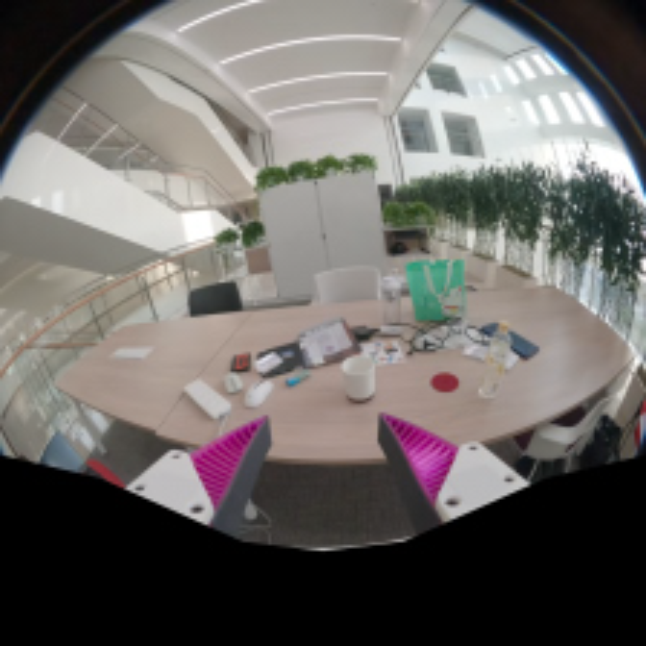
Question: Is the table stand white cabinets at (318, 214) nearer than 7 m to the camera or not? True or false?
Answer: true

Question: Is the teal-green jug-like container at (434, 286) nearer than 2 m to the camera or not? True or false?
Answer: true

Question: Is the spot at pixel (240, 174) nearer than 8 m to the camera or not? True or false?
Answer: true

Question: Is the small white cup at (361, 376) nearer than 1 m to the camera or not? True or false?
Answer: true

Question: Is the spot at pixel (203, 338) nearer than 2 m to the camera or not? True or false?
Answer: true

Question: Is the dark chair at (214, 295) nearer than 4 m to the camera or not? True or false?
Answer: true

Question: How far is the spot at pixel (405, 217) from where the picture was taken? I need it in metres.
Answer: 3.07

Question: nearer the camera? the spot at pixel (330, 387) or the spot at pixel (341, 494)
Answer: spot at pixel (330, 387)

